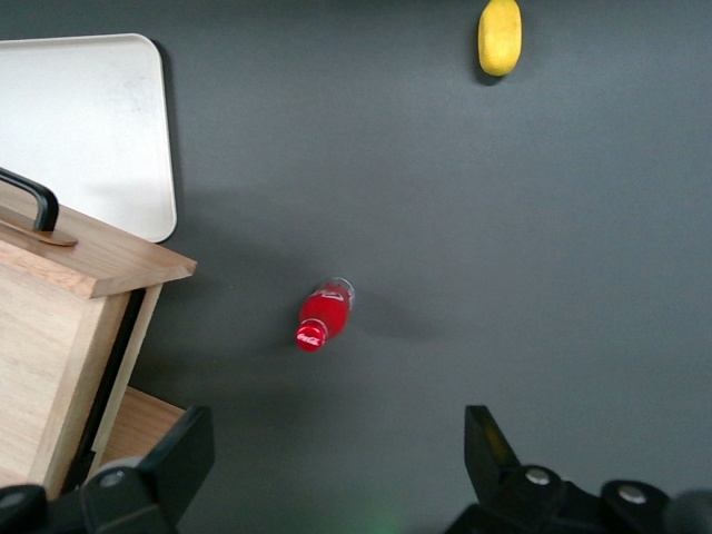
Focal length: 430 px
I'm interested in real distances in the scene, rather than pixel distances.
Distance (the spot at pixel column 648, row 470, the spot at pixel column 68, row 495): 74 centimeters.
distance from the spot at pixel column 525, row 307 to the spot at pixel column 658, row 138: 27 centimeters.
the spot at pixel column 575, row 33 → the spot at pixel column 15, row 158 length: 76 centimeters.
